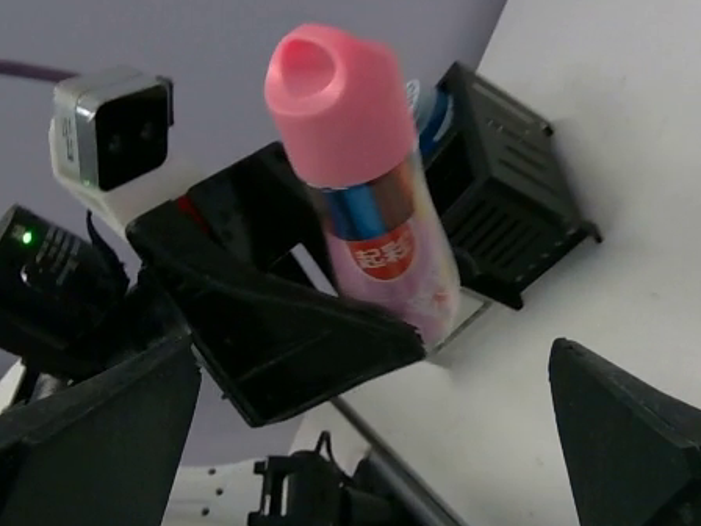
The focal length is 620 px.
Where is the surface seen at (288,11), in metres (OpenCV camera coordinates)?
(-0.078, -0.322, 0.800)

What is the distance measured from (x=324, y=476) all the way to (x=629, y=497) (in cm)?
49.0

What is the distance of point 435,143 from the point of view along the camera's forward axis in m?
0.561

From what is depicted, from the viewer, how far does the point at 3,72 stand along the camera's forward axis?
0.693 meters

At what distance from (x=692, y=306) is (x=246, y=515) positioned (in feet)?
1.301

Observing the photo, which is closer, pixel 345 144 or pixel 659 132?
pixel 345 144

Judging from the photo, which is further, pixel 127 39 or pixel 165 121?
pixel 127 39

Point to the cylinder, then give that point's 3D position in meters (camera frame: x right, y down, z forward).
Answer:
(359,163), at (0.003, -0.031, 0.191)

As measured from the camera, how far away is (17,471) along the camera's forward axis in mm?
84

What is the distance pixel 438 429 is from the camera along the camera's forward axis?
61.1 centimetres

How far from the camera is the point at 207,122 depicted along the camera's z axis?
2.573 ft

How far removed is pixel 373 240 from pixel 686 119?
0.391 metres

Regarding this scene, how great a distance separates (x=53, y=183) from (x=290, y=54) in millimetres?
629

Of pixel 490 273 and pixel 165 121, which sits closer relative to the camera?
pixel 165 121

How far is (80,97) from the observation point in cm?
24.6

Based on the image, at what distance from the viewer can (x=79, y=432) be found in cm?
9.9

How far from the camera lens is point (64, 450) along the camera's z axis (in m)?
0.095

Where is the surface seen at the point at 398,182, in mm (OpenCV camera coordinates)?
(16, -26, 202)
